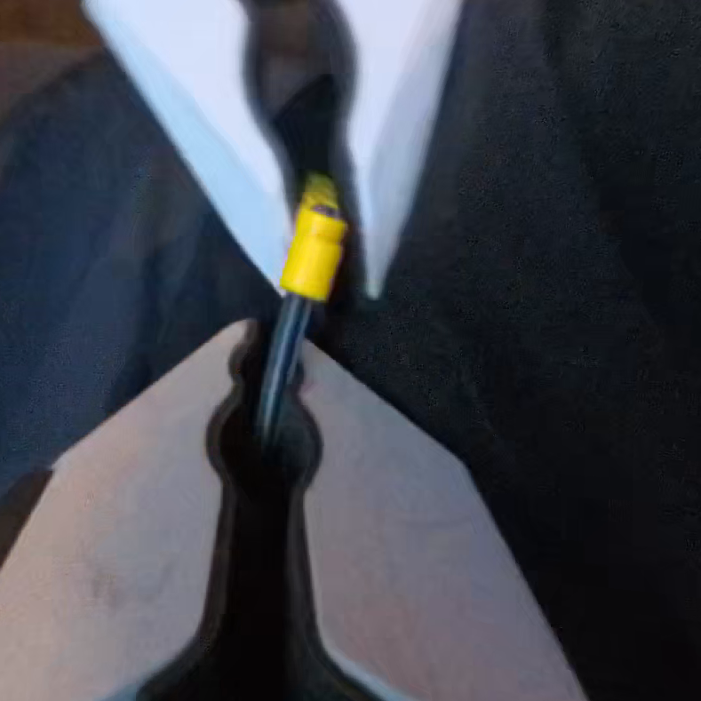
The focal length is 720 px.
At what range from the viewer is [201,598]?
7.4 cm

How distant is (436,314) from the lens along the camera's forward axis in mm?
121

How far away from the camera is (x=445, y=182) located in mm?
129

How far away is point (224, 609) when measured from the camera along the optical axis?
0.242 feet

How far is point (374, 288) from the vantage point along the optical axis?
12.4 cm

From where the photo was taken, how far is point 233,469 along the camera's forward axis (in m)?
0.112

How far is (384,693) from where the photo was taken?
0.066 metres

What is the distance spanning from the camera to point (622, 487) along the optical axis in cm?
9.4

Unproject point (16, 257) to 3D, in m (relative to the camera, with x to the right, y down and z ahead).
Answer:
(-0.110, -0.029, 0.224)

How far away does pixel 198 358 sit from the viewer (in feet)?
0.384

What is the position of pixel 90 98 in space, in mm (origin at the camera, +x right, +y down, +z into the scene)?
(-92, -86, 246)
